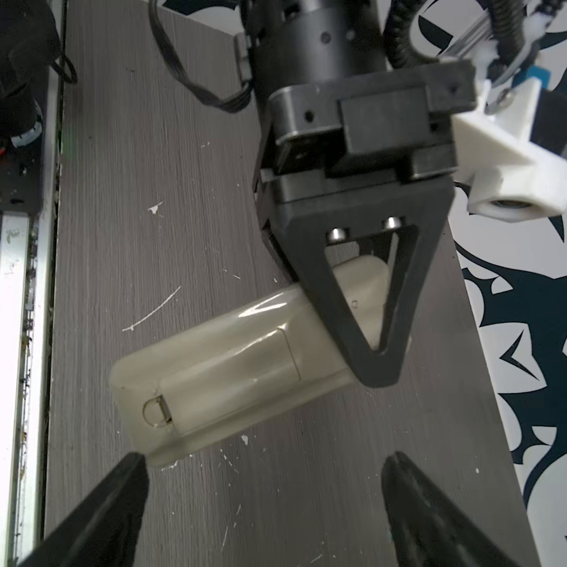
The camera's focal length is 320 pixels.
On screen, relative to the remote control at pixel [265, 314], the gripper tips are lower.
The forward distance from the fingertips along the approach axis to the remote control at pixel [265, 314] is 0.05 metres.
